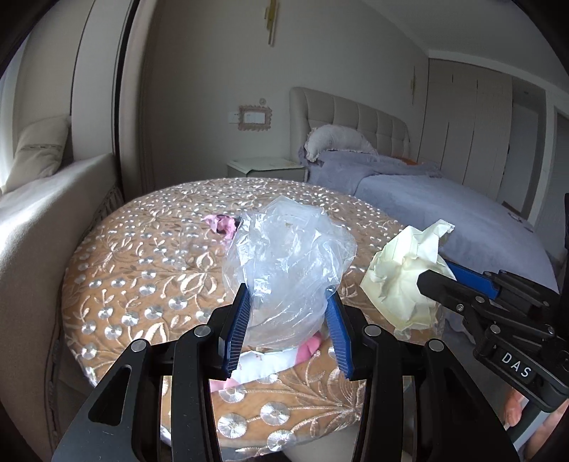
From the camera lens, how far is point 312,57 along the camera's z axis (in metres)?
1.37

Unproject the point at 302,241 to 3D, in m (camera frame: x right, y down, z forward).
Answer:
(0.009, 0.002, 0.116)

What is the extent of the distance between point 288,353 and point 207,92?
61.49 inches

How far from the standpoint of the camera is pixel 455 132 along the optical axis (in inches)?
88.88

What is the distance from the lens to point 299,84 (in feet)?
4.81

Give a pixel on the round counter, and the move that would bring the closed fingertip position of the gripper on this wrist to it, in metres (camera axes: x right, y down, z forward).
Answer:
(142, 270), offset (-0.218, 0.015, 0.150)

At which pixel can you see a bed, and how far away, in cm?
(445, 203), 95.9 cm

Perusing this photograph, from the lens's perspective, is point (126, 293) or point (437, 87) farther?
point (437, 87)

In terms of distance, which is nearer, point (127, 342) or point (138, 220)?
point (127, 342)

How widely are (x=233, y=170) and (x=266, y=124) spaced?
47.7 centimetres

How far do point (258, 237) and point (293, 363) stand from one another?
5.78 inches

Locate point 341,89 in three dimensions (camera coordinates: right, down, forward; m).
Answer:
(0.521, -1.404, 1.667)

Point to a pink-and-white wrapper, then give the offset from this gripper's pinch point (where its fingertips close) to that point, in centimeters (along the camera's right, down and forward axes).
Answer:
(274,359), offset (-1.1, 8.4, 6.1)

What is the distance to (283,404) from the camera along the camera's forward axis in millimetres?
152

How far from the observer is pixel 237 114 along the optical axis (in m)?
1.37

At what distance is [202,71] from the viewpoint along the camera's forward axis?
107.0cm

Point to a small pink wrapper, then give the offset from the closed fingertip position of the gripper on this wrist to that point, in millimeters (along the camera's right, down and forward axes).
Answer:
[222, 224], offset (-109, -59, 239)

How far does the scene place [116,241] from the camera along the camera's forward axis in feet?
1.10

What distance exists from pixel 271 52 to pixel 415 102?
2.35 metres

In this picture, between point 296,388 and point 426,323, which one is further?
point 296,388

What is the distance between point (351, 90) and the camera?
1724 mm

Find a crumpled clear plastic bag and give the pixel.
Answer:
(288,256)
